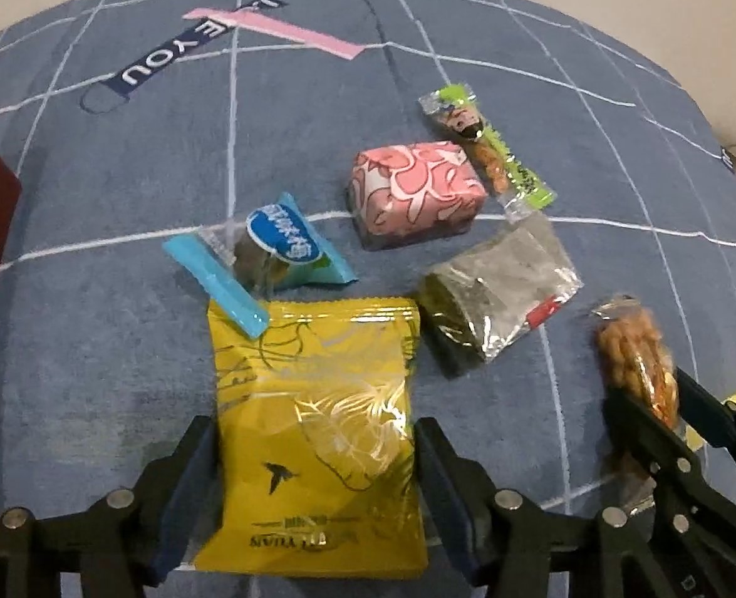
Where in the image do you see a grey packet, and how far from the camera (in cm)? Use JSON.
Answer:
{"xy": [503, 288], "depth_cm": 12.4}

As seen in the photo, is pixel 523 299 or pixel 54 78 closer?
pixel 523 299

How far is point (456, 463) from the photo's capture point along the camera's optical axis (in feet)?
0.293

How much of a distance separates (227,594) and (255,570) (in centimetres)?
2.4

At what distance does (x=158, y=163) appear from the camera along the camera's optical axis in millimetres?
146

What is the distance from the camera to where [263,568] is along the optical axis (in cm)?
8.9

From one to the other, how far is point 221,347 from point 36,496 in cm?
9.8

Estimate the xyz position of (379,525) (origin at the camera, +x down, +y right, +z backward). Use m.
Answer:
(0.066, 0.005, -0.099)

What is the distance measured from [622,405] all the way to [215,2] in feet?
1.134

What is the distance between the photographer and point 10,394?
0.099m

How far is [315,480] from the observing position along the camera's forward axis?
3.91 inches

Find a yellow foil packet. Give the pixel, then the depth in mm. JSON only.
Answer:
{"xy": [315, 439], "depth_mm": 103}

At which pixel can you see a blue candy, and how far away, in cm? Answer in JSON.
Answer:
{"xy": [277, 251], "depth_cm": 11.4}

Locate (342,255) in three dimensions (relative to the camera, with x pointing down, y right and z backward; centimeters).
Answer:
(-1.6, -0.9, -14.5)

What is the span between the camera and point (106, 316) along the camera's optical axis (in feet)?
0.392

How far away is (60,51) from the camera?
0.168m

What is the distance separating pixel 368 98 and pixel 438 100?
0.118 ft

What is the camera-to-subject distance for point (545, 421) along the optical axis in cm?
13.8

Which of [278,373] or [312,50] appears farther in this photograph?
[312,50]

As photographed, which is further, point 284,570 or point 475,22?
point 475,22

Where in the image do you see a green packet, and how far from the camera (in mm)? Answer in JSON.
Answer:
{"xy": [484, 151], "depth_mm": 168}

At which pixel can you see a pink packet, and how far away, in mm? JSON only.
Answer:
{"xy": [415, 195], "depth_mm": 133}
